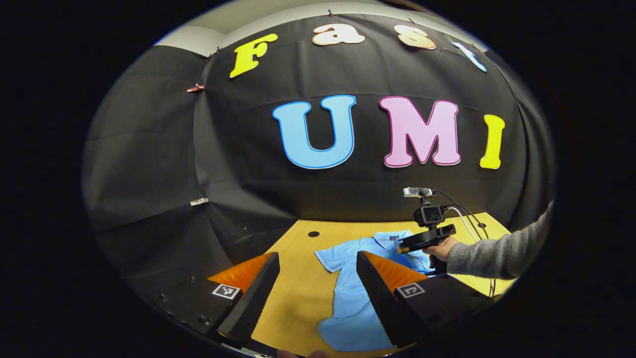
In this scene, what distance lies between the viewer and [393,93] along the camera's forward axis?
48.7cm

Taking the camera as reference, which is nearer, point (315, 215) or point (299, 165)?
point (299, 165)

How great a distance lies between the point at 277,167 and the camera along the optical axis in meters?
0.690

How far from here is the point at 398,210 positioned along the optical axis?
66.9 cm

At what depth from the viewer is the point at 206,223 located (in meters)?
0.627

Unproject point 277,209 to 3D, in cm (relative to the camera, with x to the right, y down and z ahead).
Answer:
(-21.2, 16.8, 81.8)

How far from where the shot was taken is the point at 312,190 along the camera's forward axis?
720mm

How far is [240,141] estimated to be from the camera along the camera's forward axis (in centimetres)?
67.7

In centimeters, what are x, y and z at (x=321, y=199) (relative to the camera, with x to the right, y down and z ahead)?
(2.1, 9.2, 74.2)

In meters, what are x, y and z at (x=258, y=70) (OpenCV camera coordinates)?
(-0.289, -0.624, 0.559)

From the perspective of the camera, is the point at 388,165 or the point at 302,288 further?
the point at 388,165

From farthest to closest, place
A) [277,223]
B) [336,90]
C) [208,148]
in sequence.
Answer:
[277,223], [208,148], [336,90]

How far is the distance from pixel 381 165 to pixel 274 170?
464 millimetres

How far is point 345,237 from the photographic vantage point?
2.128 feet

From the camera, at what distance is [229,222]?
0.728m

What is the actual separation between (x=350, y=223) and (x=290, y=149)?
1.631 ft

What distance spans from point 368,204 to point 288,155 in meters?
0.432

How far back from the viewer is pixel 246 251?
75.9 centimetres

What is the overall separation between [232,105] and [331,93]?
0.492 meters

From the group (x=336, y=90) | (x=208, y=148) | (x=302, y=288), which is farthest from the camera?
(x=208, y=148)

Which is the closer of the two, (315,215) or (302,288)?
(302,288)

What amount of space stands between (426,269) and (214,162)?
1029 millimetres

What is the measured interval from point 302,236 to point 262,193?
313mm
